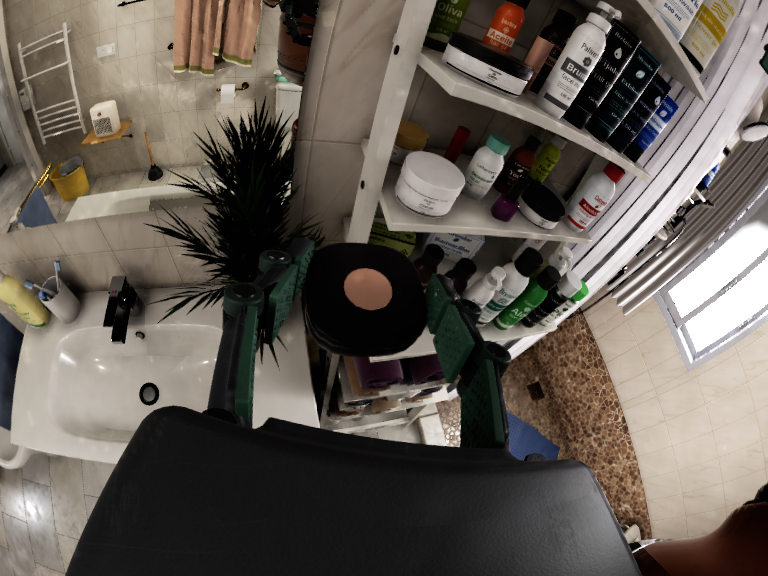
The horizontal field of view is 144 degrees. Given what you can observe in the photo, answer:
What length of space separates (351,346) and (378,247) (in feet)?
0.233

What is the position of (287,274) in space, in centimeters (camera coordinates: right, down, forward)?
(-4.2, -0.6, 12.9)

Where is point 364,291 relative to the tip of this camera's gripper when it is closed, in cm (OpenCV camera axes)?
(-0.3, 0.2, 0.4)

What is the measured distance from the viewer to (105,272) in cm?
51.5

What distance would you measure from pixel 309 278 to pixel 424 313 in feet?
0.228

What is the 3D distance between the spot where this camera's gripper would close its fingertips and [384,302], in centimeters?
1.2

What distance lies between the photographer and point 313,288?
16.7 centimetres

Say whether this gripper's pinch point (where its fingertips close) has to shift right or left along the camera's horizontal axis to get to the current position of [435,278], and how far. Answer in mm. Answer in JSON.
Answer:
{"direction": "right", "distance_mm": 39}

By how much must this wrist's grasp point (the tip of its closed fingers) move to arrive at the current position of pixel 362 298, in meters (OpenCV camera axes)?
(-0.004, 0.006, 0.001)

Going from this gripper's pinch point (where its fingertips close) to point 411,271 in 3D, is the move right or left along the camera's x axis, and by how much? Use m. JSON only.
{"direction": "right", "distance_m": 0.025}

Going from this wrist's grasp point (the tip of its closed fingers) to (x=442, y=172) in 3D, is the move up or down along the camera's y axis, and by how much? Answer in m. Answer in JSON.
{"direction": "up", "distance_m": 0.142}

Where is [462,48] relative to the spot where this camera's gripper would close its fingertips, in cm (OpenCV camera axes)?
(7.8, -21.5, 3.8)

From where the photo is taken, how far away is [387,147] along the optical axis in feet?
1.093

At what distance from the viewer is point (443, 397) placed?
3.375ft

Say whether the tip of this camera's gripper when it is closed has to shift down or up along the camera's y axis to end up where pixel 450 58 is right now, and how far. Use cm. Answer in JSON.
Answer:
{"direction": "up", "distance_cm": 21.4}

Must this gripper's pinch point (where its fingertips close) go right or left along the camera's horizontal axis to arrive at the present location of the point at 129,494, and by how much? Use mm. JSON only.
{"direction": "left", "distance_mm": 24}

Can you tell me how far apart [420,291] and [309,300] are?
67mm

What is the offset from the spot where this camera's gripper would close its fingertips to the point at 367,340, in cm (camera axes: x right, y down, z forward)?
(-0.1, 2.7, -1.2)

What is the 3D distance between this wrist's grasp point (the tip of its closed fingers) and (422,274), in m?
0.273

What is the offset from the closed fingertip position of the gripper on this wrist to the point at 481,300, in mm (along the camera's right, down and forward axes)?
(152, 18, 265)
